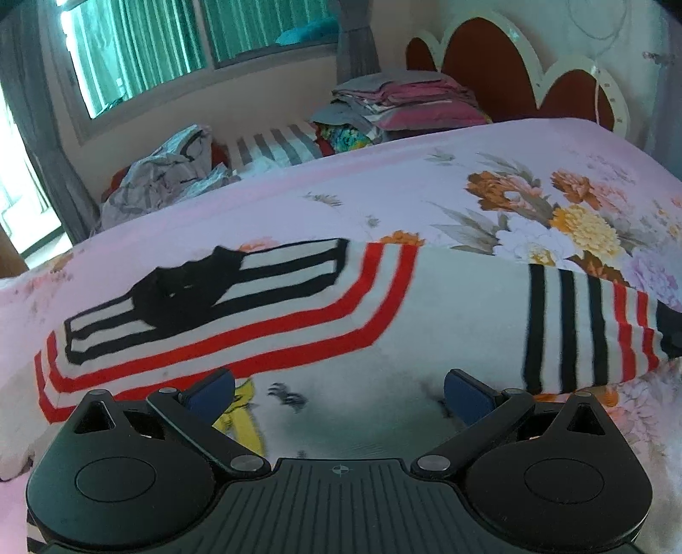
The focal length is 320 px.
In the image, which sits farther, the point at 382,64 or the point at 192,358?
the point at 382,64

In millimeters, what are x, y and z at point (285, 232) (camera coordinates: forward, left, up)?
(400, 71, 81)

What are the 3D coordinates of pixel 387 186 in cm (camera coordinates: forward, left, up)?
(44.5, -6.8, 15.9)

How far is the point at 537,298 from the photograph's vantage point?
274mm

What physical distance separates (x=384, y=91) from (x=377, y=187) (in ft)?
2.39

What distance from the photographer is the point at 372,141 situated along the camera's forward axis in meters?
0.97

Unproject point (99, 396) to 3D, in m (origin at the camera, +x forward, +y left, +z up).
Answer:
(0.077, 0.078, -0.033)

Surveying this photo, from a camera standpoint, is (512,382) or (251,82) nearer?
(512,382)

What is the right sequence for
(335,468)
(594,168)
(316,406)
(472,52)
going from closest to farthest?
(335,468), (316,406), (594,168), (472,52)

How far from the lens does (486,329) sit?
26.4 cm

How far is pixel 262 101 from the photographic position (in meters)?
1.50

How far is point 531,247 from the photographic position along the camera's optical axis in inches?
12.84

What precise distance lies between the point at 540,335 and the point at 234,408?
0.28 m

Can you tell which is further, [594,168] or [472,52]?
[472,52]

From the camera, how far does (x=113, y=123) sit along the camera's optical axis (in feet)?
4.07

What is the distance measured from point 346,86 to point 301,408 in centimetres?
131.9

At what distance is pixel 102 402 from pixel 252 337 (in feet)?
0.70

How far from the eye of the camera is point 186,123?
1.42m

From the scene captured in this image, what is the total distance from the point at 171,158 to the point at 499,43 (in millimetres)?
1473

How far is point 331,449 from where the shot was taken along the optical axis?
20.7 centimetres

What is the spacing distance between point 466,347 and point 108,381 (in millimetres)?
359

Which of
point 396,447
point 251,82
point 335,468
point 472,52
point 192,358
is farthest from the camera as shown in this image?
point 251,82

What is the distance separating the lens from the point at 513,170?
44.4 centimetres
